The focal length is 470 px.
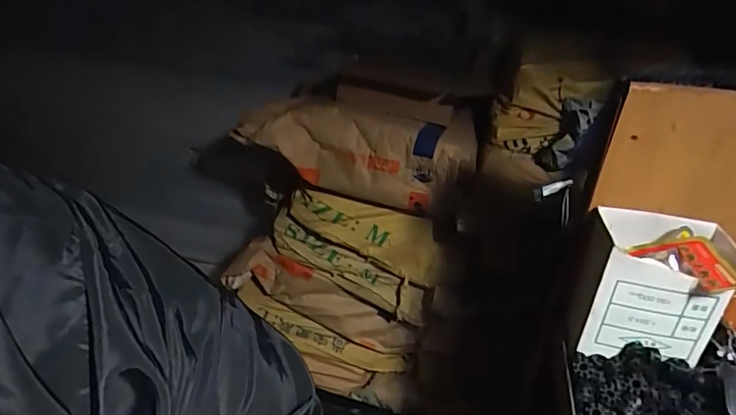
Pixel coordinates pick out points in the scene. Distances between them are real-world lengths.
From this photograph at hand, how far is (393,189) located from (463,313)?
1.085 feet

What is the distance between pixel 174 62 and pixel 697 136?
149.3 cm

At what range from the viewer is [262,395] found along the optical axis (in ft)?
0.946

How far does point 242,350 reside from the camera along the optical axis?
0.286 metres

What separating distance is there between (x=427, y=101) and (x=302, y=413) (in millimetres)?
840

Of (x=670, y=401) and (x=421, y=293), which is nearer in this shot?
(x=670, y=401)

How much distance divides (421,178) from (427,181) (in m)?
0.013

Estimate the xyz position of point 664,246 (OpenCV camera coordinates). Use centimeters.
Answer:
(31.2, 4.1, 49.8)

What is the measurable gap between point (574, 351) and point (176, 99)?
4.888 feet

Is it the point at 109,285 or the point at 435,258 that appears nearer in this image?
the point at 109,285

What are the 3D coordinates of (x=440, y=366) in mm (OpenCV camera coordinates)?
(188, 409, 1218)

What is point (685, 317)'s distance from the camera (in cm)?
46.4

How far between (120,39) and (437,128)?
116.4cm

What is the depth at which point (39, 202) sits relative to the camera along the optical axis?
7.73 inches

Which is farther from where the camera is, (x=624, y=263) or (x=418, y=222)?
(x=418, y=222)

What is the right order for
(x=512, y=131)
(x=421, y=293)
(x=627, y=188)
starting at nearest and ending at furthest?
(x=627, y=188)
(x=512, y=131)
(x=421, y=293)

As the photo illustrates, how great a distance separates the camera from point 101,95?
172.5 centimetres

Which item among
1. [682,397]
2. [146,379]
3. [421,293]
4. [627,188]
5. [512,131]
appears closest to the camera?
[146,379]

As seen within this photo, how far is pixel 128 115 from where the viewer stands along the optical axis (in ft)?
5.713

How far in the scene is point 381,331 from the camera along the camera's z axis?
128.9cm

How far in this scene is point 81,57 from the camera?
1.658 meters

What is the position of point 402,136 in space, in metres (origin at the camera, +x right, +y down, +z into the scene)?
(0.069, -0.145, 0.959)

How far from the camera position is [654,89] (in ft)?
1.496
